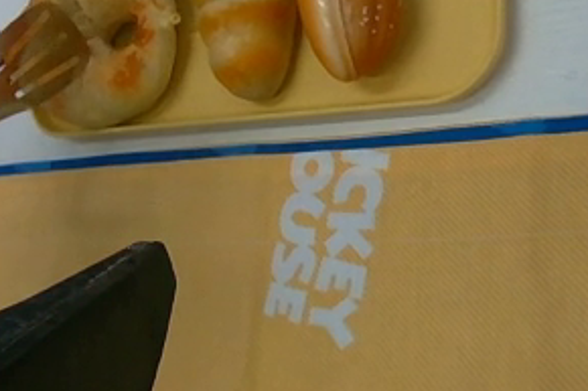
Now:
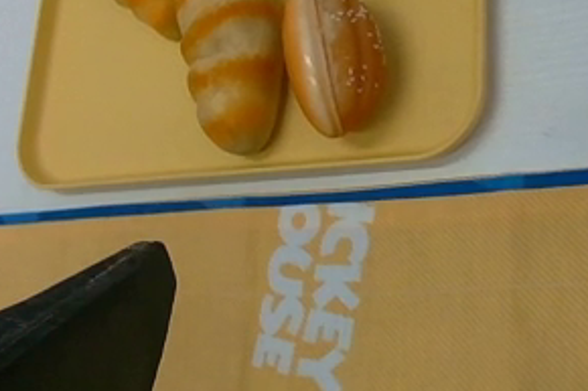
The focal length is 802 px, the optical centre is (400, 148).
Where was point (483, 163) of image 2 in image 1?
[501, 107]
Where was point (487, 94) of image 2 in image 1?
[507, 36]
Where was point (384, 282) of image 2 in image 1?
[398, 230]
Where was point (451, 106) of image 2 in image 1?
[469, 49]
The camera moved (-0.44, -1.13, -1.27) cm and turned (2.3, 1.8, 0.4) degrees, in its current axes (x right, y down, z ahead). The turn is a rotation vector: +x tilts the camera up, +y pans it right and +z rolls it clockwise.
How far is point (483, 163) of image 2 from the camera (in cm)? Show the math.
In image 1: (501, 107)
Lens distortion: small
Corrected for the turn = (501, 107) rotated by (-2.3, -1.8, -0.4) degrees = (475, 139)
Disparity in y = 139 − 163 = -24 px
Pixels from centre = 139 − 148 = -9 px
Depth = (focal length × move down − pixels from centre × move ahead) / disparity = (802 × (-1.13) − (-9) × (-1.27)) / (-24) = (-906.26 − 11.43) / (-24) = -917.69 / (-24) = 38.2 cm
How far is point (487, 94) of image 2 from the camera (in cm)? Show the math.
In image 1: (507, 36)
Lens distortion: small
Corrected for the turn = (507, 36) rotated by (-2.3, -1.8, -0.4) degrees = (480, 68)
Disparity in y = 68 − 94 = -26 px
Pixels from centre = 68 − 148 = -80 px
Depth = (focal length × move down − pixels from centre × move ahead) / disparity = (802 × (-1.13) − (-80) × (-1.27)) / (-26) = (-906.26 − 101.6) / (-26) = -1007.86 / (-26) = 38.8 cm
